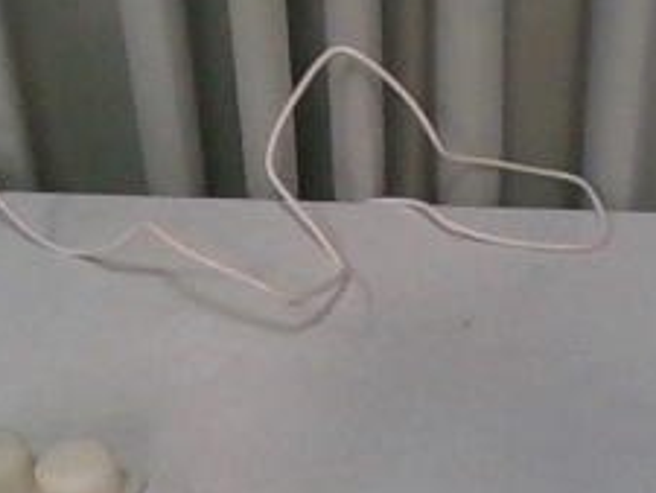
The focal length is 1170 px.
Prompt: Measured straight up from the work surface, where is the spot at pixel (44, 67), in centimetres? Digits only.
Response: 4.8

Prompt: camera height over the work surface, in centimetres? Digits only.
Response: 26.8

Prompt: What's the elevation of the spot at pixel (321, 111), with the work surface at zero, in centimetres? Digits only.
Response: 4.0

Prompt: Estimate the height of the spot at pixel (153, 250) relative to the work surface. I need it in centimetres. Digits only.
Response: 0.0

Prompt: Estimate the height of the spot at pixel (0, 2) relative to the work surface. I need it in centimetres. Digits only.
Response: 8.8

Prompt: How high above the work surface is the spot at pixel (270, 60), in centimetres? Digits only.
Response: 6.8

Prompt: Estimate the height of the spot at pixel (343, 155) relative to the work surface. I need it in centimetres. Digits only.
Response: 2.3

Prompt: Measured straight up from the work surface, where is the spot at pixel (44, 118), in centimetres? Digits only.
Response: 1.9

